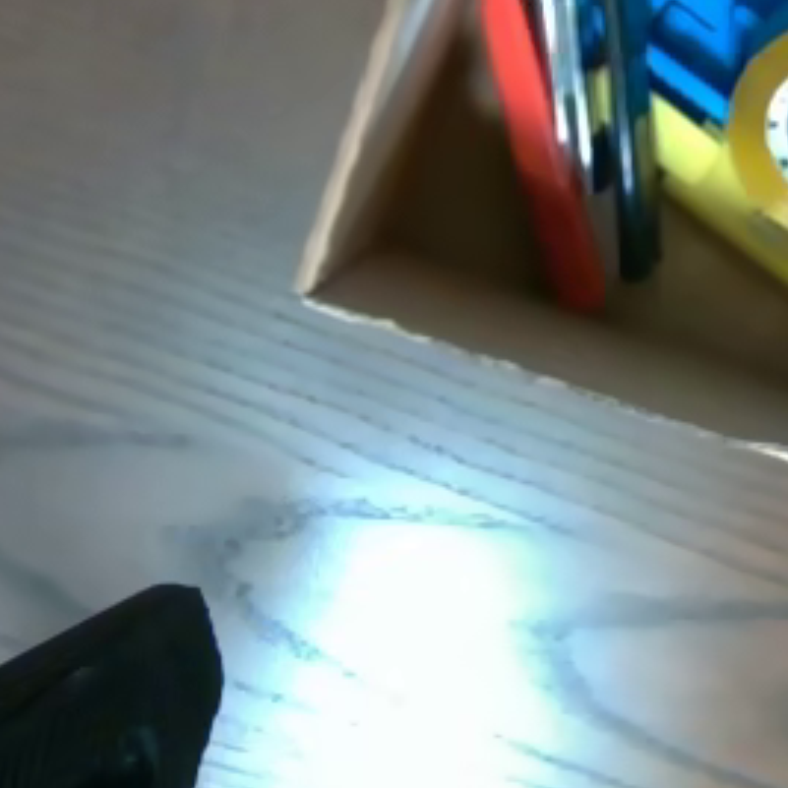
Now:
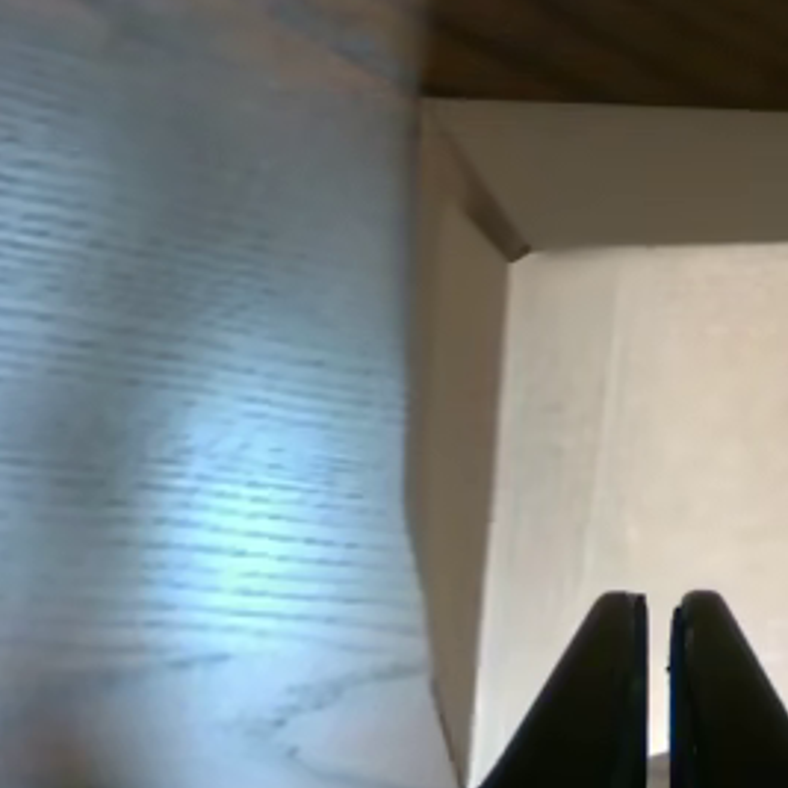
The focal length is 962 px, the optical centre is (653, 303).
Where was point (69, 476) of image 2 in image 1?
[50, 187]
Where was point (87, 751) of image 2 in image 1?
[34, 523]
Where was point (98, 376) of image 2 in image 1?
[85, 83]
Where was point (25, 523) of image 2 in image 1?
[7, 232]
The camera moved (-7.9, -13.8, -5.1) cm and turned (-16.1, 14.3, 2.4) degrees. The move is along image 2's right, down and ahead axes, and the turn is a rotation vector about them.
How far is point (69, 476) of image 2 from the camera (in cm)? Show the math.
In image 1: (50, 187)
Lens distortion: small
With the camera's turn undone = (50, 187) rotated by (16.1, -14.3, -2.4) degrees = (-450, -132)
Parallax in y = -132 - 476 = -608 px
Pixels from centre = -132 - 303 = -435 px
Depth = (focal length · move down - pixels from centre · move ahead) / parallax = (962 · (-13.8) - (-435) · (-5.1)) / (-608) = (-13275.6 - 2218.5) / (-608) = -15494.1 / (-608) = 25.5 cm
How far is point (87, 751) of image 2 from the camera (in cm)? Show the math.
In image 1: (34, 523)
Lens distortion: too large to triangulate
Depth by eye ≈ 29.4 cm
